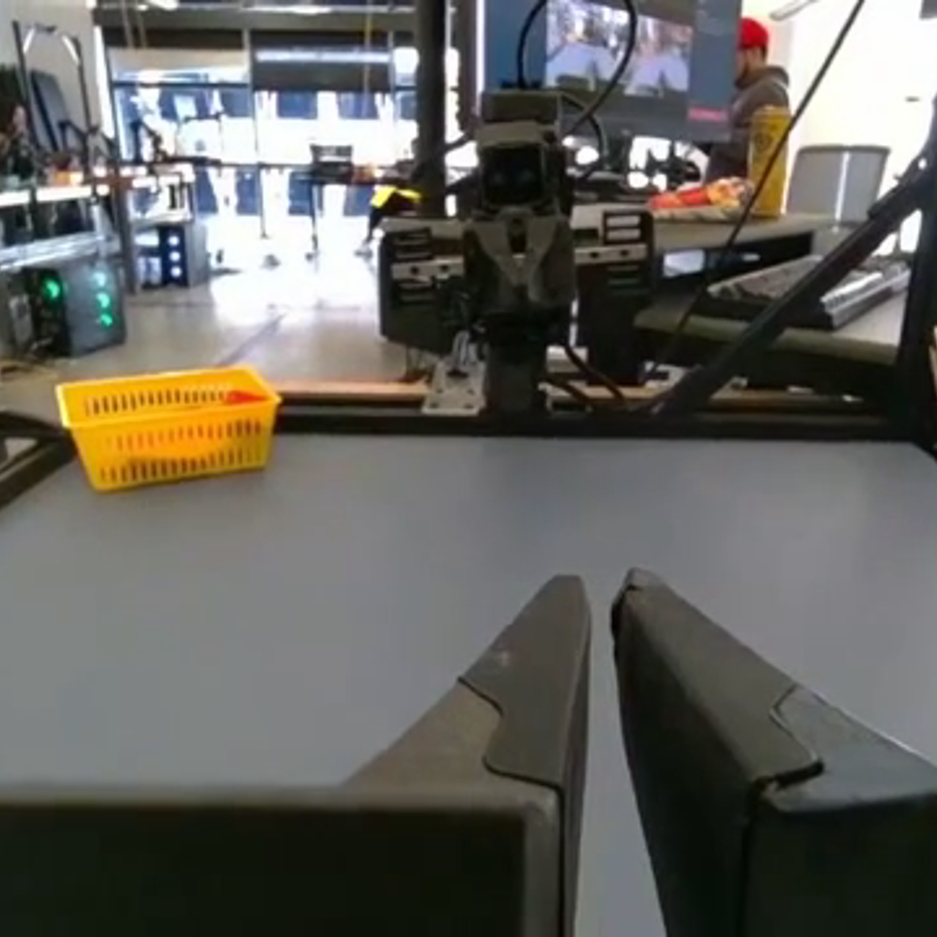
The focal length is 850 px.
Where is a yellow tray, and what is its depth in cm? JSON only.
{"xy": [167, 428], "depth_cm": 61.0}
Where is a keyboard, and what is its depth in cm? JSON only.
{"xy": [735, 300], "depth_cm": 90.5}
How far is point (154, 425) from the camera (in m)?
0.605
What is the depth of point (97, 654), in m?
0.418
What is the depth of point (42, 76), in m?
4.638
